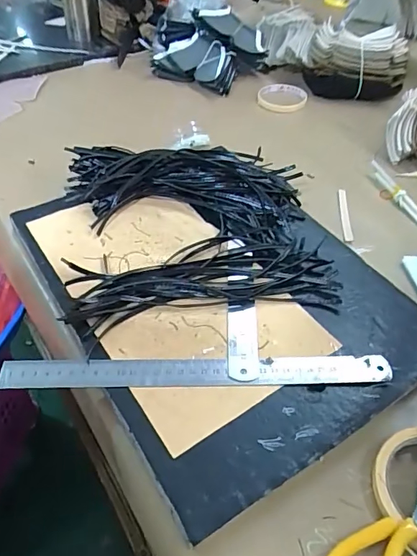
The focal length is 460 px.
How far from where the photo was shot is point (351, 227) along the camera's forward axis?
564 millimetres

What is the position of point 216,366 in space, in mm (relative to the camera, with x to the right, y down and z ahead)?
(6, 76, 390)

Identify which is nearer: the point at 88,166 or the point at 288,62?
the point at 88,166

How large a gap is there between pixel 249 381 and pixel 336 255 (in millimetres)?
180

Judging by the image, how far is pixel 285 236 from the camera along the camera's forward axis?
0.504 metres

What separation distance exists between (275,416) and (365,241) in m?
0.273

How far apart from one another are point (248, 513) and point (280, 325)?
0.525 ft

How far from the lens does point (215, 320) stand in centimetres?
42.6

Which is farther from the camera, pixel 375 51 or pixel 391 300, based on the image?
pixel 375 51

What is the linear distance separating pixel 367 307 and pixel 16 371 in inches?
12.75

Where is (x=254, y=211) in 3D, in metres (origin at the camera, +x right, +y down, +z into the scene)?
(0.052, -0.074, 0.511)

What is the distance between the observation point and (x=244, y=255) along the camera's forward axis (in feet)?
1.554

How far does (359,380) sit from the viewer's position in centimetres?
38.4

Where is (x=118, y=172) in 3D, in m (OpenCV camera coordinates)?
(-0.106, -0.125, 0.541)

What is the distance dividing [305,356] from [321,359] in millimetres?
13

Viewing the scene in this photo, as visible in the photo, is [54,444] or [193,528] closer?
[193,528]

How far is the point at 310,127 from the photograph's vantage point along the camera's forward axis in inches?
29.28

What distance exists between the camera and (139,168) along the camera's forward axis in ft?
1.788

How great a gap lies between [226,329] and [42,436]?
83.6 centimetres

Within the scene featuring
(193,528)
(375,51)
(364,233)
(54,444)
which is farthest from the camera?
(54,444)

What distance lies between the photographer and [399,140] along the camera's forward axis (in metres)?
0.637

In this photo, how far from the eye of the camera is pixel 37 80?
32.11 inches

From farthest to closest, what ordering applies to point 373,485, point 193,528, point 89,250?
point 89,250
point 373,485
point 193,528
